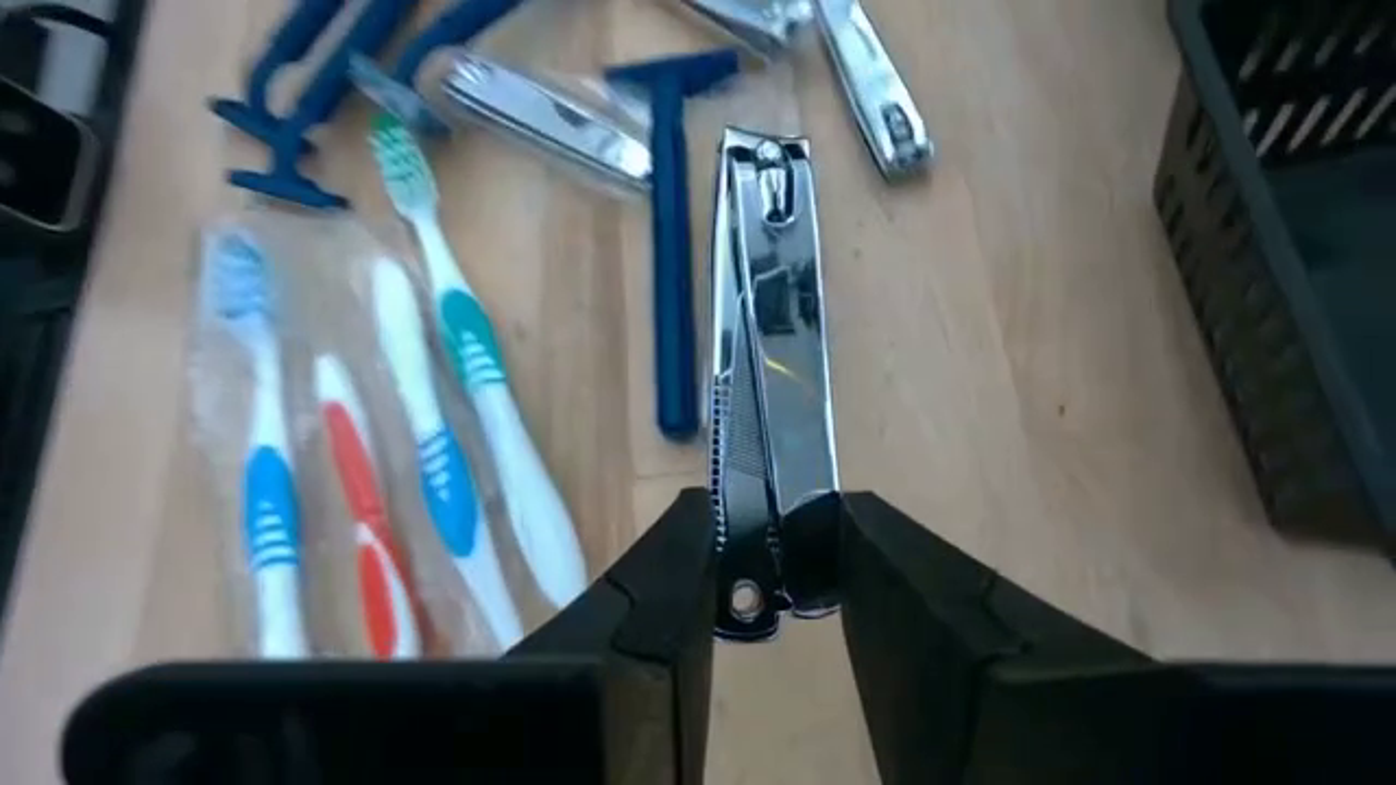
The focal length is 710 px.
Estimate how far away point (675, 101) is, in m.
0.198
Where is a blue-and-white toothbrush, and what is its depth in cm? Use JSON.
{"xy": [234, 282], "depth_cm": 20.5}
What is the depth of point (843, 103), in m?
0.195
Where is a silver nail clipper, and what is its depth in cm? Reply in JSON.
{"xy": [773, 459], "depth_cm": 9.5}
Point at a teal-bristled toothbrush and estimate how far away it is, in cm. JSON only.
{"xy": [539, 520], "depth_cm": 16.3}
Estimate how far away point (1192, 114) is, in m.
0.138
